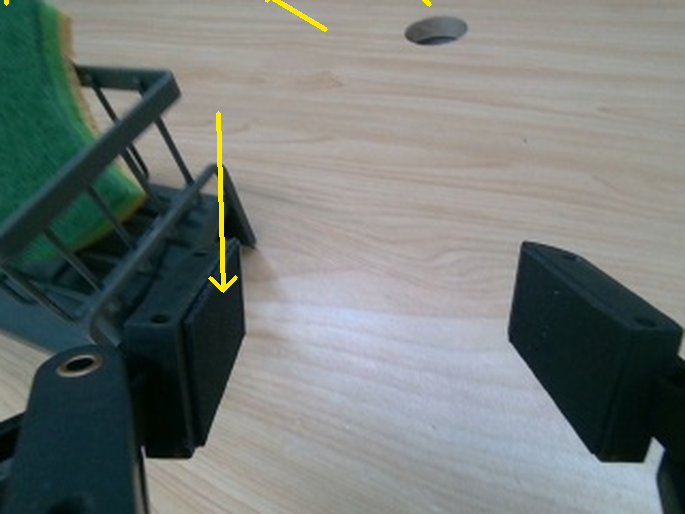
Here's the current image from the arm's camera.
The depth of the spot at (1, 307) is 22.7 centimetres.
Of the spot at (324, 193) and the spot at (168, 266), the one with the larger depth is the spot at (324, 193).
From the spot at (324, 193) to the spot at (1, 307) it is 17.5 centimetres.
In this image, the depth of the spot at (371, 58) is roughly 36.3 centimetres.
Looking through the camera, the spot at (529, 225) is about 23.3 centimetres away.
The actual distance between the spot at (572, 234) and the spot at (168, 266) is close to 19.1 centimetres.
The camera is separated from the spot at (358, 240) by 24.4 centimetres.
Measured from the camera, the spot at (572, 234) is 22.5 centimetres away.
